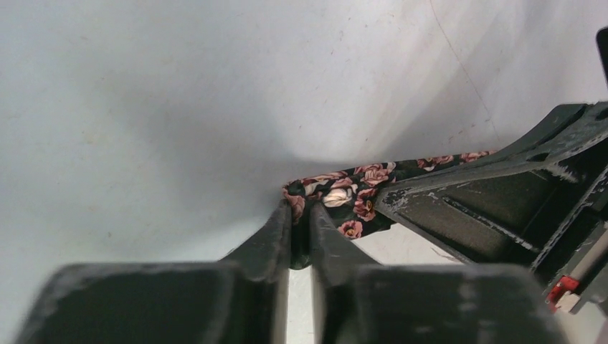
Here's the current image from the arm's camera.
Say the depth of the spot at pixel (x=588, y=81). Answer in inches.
12.8 inches
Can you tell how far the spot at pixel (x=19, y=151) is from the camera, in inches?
3.8 inches
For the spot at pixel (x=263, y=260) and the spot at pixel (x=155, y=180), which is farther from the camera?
the spot at pixel (x=155, y=180)
